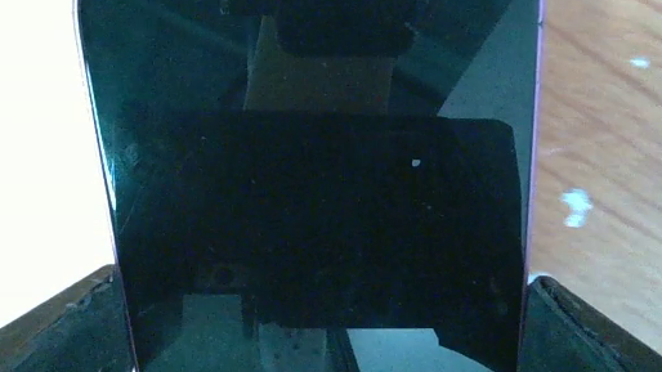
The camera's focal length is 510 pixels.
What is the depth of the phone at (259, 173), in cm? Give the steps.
Physical size ≈ 7.2 cm
Edges: (103, 173), (532, 173)
Apparent size = 532 - 103 = 429 px
Depth = focal length · physical size / apparent size = 510 · 7.2 / 429 = 8.6 cm
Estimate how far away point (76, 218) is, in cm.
11.6
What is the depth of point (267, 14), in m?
0.078
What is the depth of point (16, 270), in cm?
12.2
